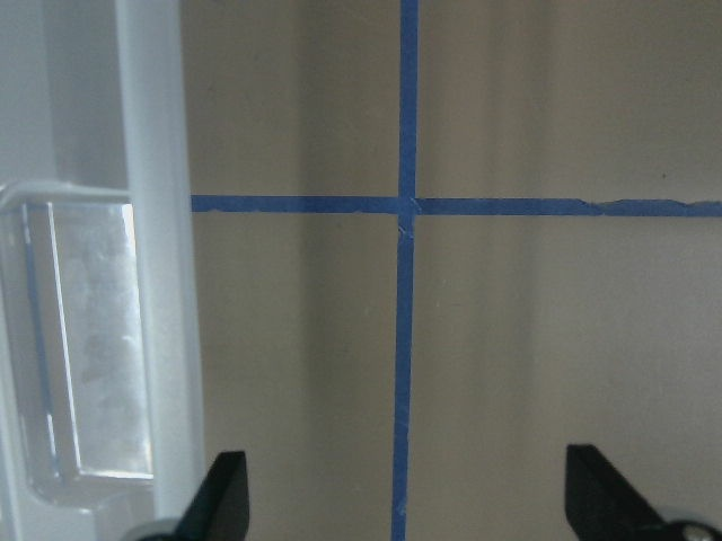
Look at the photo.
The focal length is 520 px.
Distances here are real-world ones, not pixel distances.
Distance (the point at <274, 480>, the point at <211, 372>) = 3.4 inches.
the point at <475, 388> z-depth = 13.2 inches.
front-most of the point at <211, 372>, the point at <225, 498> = The point at <225, 498>.
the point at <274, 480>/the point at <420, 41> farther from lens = The point at <274, 480>.
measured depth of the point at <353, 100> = 11.9 inches.
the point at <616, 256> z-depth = 12.4 inches.
